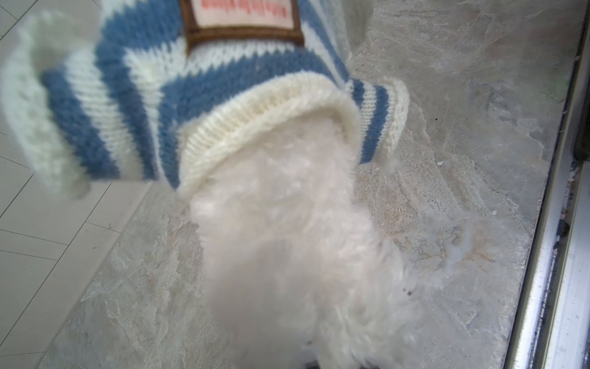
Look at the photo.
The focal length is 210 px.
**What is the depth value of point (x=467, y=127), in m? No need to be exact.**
Estimated at 0.32m.

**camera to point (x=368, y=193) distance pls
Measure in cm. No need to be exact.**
Roughly 33cm from the viewpoint.

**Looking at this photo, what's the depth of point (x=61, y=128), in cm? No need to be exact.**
6cm or so.

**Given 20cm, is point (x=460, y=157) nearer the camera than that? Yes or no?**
No.

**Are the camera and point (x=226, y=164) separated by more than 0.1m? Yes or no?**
No.

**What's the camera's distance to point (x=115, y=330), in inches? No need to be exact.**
It's 15in away.

